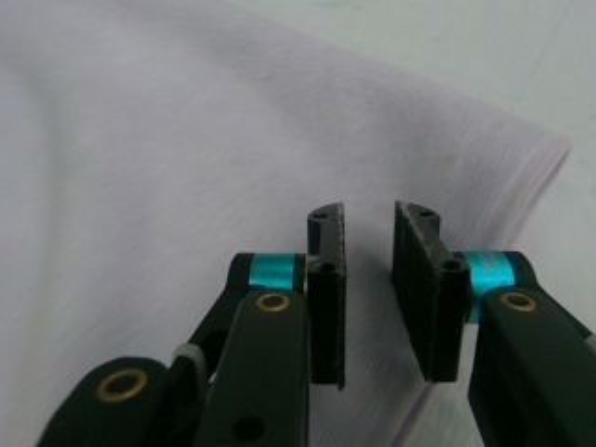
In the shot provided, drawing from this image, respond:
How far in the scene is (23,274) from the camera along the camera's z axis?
4.97 inches

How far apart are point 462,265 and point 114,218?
0.353ft

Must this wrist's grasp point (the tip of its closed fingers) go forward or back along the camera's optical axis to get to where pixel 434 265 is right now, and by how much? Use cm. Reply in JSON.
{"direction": "back", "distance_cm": 4.0}

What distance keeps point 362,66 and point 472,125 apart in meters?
0.054

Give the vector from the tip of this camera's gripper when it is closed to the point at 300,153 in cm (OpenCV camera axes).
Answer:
(-1.6, -3.2, 2.5)

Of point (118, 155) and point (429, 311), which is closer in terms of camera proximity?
point (429, 311)

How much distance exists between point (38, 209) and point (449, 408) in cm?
13.8

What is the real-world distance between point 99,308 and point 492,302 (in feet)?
0.339

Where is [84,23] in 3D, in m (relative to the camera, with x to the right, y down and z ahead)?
(-0.095, -0.090, 0.187)

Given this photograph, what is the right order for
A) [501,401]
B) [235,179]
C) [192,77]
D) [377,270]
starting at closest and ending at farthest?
[501,401]
[377,270]
[235,179]
[192,77]

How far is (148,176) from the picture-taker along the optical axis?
5.50 inches

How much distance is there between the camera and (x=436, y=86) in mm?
145

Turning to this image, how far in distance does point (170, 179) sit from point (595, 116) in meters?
0.147

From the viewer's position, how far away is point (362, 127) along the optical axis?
131mm

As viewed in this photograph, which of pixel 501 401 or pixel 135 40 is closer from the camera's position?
pixel 501 401

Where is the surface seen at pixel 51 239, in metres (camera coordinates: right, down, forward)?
(-0.077, 0.005, 0.131)

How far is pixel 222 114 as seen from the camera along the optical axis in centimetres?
15.0

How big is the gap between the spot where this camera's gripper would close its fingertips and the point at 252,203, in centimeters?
3.9

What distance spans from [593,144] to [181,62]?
15.5 cm

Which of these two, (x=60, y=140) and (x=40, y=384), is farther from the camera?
(x=60, y=140)

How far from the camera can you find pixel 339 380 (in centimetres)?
7.9

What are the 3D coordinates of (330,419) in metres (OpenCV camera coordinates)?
(0.008, 0.047, 0.097)

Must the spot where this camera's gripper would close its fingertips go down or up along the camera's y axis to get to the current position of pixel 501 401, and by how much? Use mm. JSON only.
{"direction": "down", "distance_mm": 19}

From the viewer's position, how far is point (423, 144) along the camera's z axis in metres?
0.119

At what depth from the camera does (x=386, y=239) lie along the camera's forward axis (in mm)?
102

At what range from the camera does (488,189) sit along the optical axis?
4.09 inches

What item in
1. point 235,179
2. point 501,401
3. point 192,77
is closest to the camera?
point 501,401
